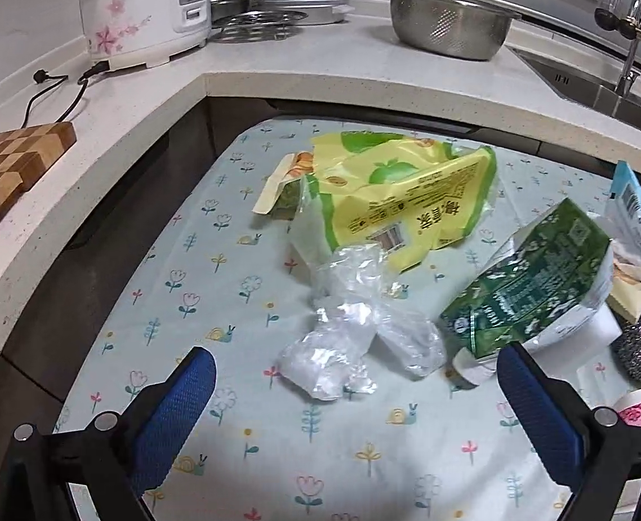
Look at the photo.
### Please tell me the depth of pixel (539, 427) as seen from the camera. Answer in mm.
about 71 mm

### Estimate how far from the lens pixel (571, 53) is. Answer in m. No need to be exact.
about 0.67 m

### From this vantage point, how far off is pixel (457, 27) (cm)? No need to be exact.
about 46 cm

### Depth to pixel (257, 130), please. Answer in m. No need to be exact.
about 0.45 m

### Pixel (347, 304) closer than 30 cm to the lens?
yes

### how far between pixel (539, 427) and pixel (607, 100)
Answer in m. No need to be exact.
about 1.07 m

